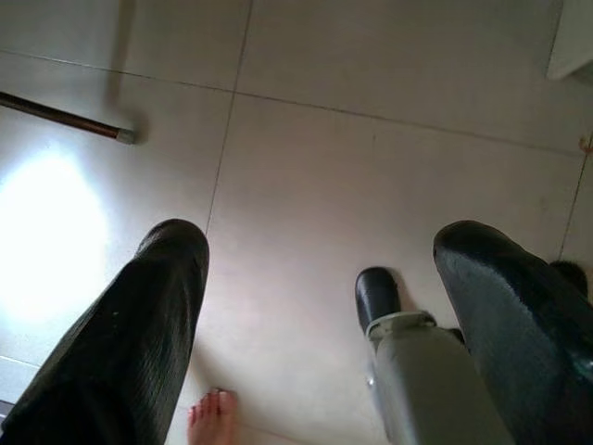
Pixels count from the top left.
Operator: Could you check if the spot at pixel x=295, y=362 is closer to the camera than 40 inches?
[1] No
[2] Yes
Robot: [2] Yes
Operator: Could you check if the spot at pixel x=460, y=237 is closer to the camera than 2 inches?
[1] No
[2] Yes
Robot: [1] No
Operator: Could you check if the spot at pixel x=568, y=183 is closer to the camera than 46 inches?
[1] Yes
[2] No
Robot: [1] Yes
